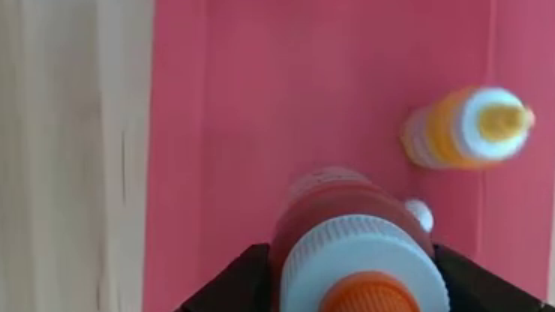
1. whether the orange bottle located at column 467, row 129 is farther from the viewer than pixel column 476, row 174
nope
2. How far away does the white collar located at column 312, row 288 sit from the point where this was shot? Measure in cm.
About 7.9 cm.
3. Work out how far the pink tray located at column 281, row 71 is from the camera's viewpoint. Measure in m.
About 0.287 m.
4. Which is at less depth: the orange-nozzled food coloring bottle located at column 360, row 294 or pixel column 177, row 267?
The orange-nozzled food coloring bottle located at column 360, row 294 is closer.
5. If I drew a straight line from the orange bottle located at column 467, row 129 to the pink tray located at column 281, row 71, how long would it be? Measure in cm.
Around 13.0 cm.
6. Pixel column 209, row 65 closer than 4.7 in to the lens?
nope
